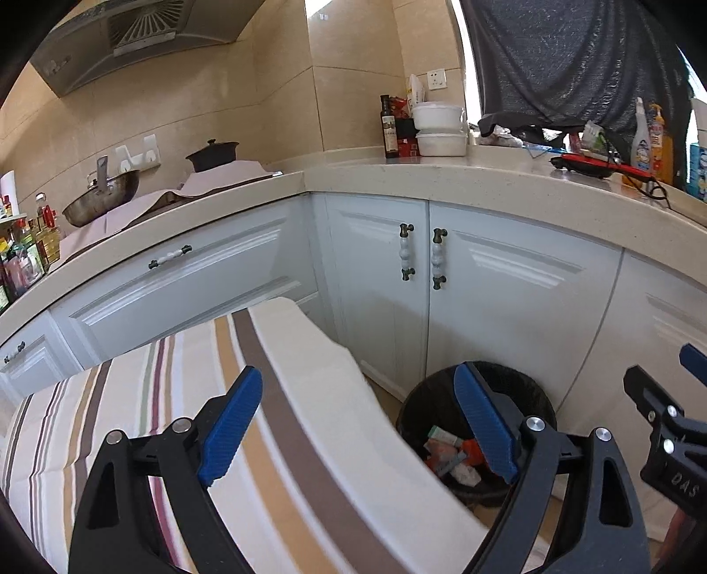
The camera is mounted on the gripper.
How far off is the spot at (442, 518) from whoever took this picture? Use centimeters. Approx. 13.4 cm
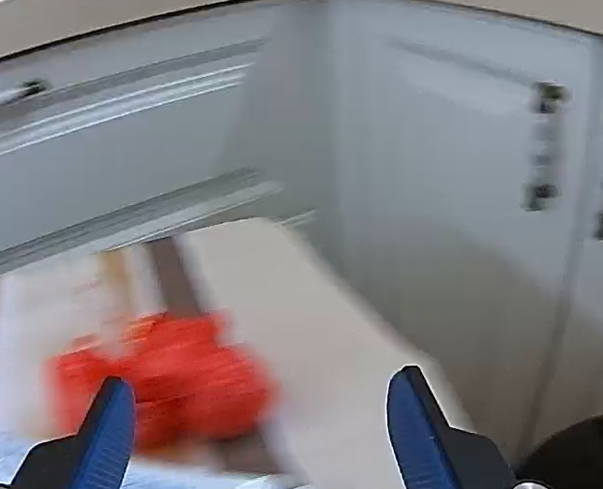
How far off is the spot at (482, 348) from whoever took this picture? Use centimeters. Approx. 66.3 cm
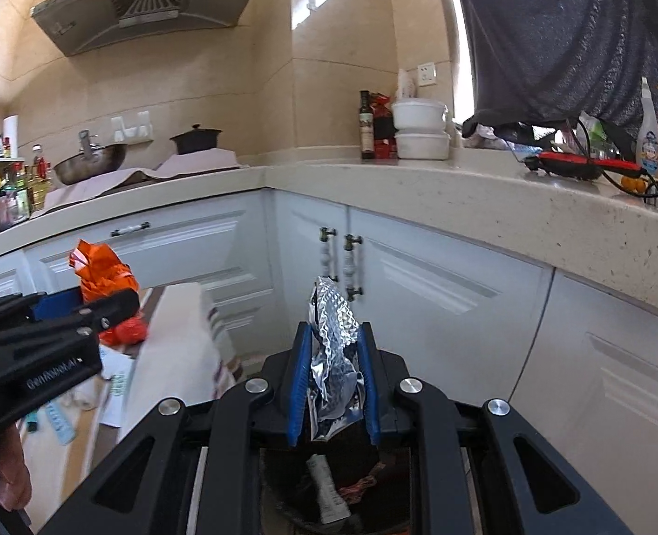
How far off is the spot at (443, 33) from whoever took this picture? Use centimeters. Approx. 68.1 cm
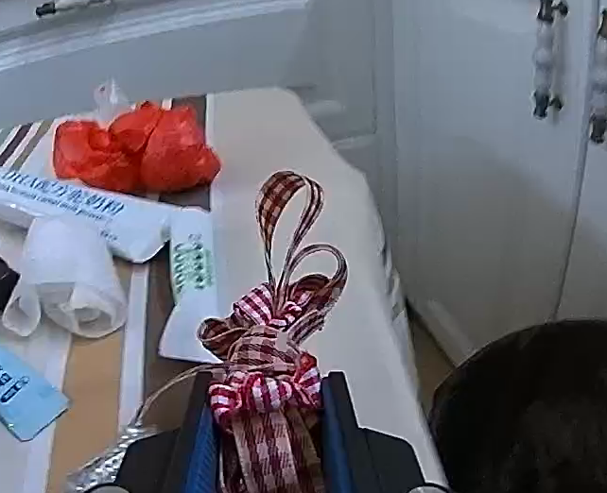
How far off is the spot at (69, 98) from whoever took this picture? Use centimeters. Approx. 70.5 cm
